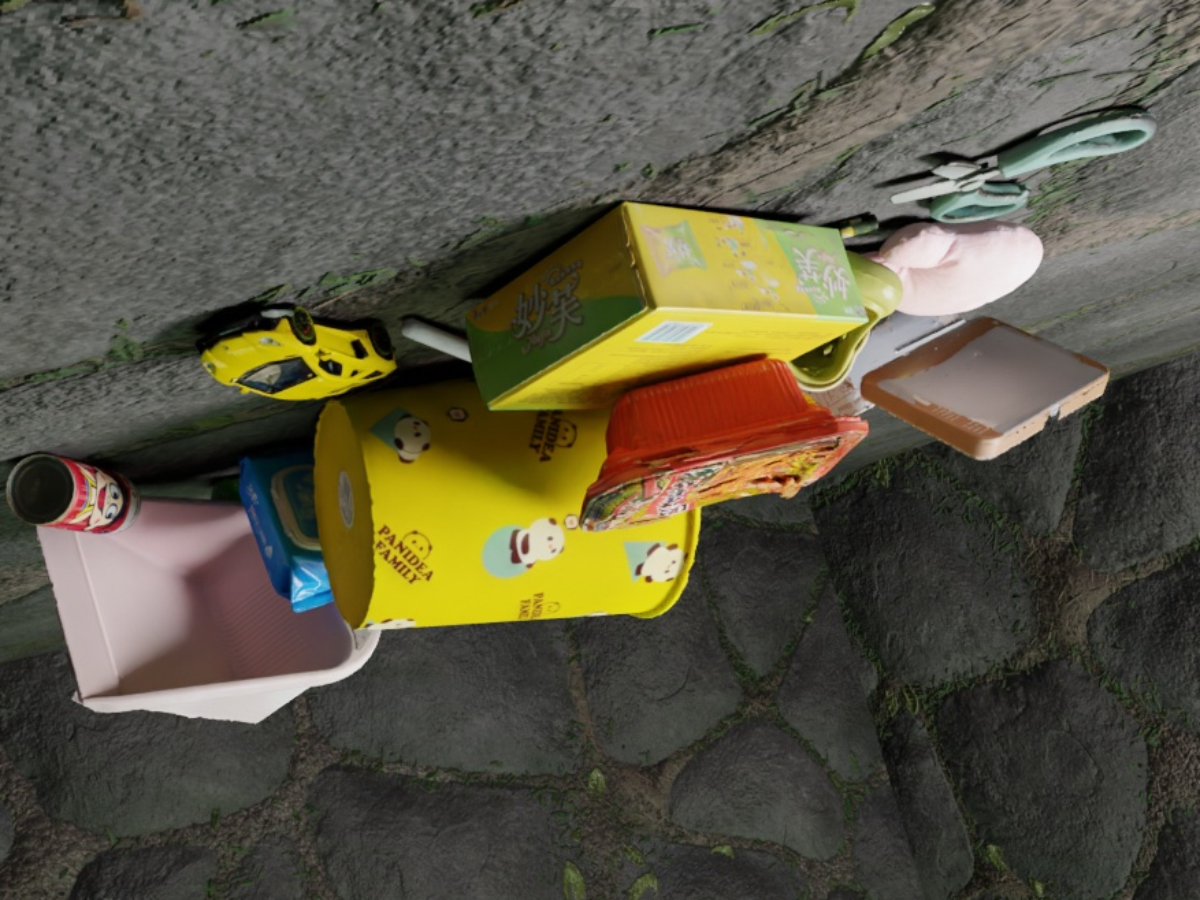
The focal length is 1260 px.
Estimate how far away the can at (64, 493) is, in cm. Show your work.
Endpoints: (6, 482), (140, 507)
True size ≈ 10.6 cm
Size in pixels = √((140 - 6)² + (507 - 482)²) = 136 px
Distance = focal length · true size / size in pixels = 1260 · 10.6 / 136 = 98.2 cm
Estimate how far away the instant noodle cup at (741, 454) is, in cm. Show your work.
Endpoints: (587, 489), (865, 436)
True size ≈ 19.1 cm
Size in pixels = √((865 - 587)² + (489 - 436)²) = 283 px
Distance = focal length · true size / size in pixels = 1260 · 19.1 / 283 = 85.0 cm
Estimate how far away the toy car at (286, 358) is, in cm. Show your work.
Endpoints: (209, 338), (392, 371)
True size ≈ 11.4 cm
Size in pixels = √((392 - 209)² + (371 - 338)²) = 186 px
Distance = focal length · true size / size in pixels = 1260 · 11.4 / 186 = 77.2 cm
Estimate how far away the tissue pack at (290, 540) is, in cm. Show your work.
Endpoints: (273, 452), (297, 612)
True size ≈ 14.1 cm
Size in pixels = √((297 - 273)² + (612 - 452)²) = 162 px
Distance = focal length · true size / size in pixels = 1260 · 14.1 / 162 = 109.7 cm
